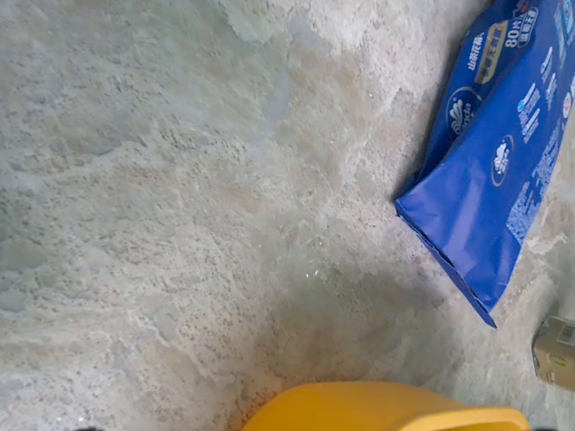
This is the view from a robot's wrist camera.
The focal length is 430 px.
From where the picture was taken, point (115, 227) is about 14.2 centimeters away.
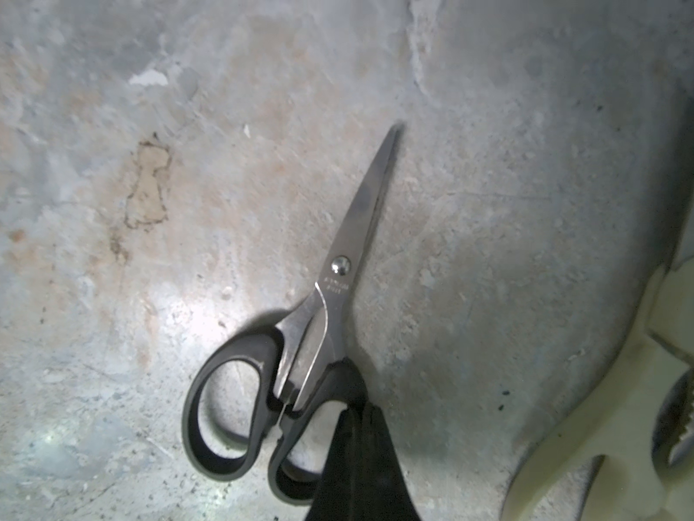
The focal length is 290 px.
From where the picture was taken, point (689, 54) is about 7.9 centimeters away.
